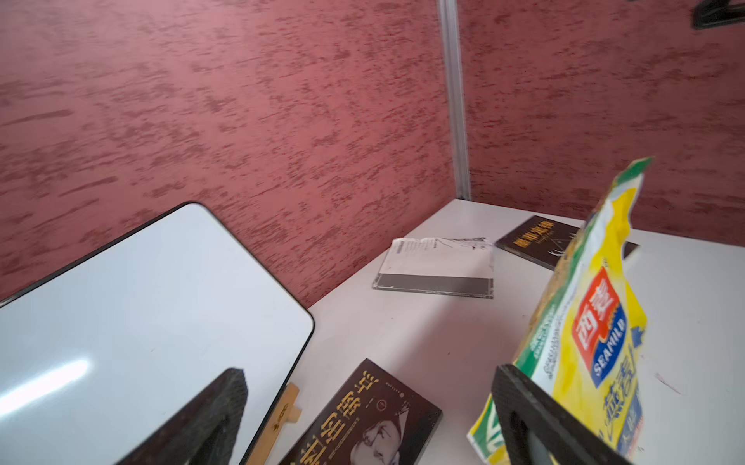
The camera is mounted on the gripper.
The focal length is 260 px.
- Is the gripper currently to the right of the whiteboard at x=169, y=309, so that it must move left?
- yes
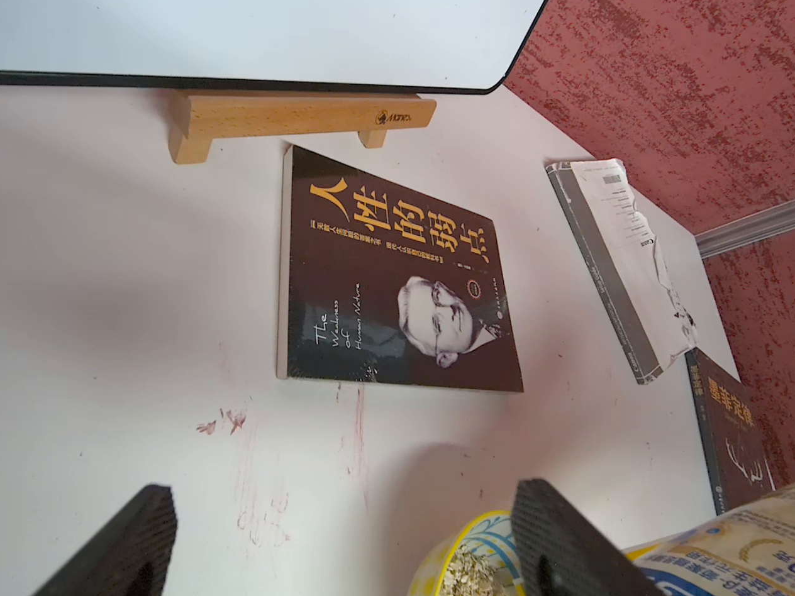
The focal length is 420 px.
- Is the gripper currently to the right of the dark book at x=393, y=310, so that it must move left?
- no
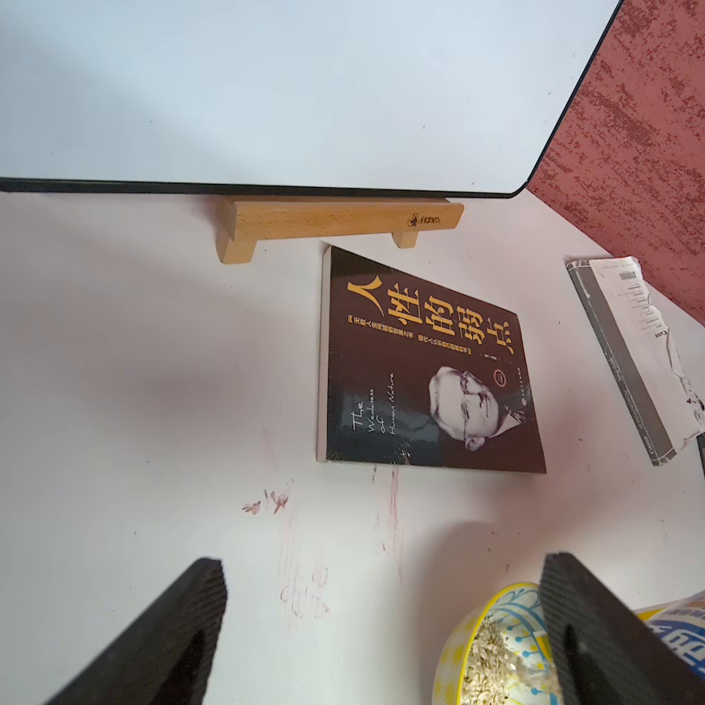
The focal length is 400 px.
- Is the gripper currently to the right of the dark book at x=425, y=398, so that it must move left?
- no
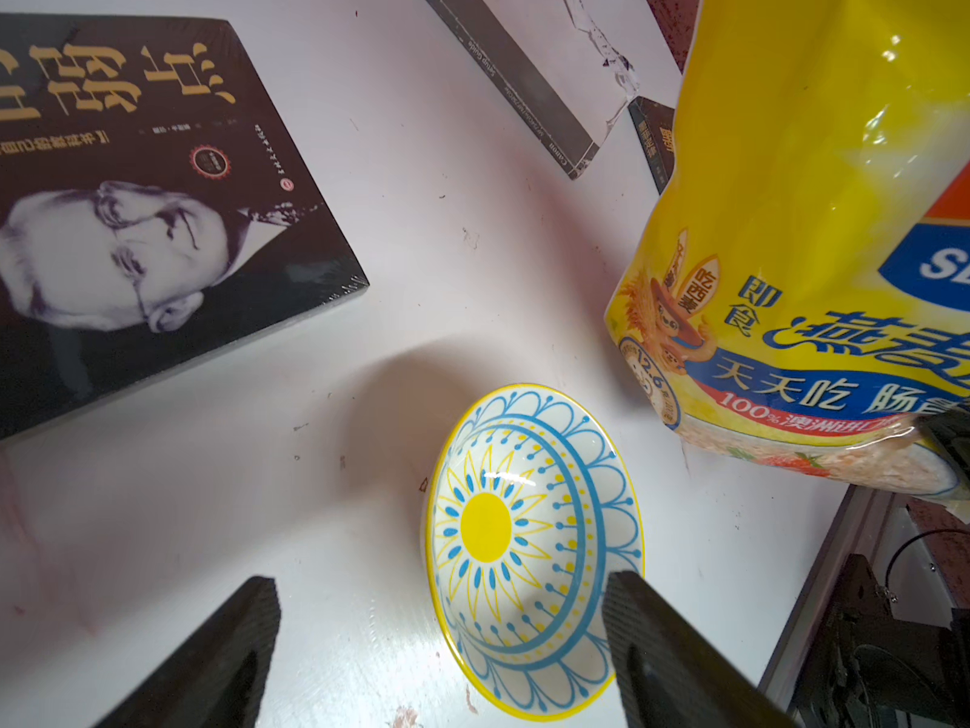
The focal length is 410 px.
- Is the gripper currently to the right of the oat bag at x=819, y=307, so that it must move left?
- no
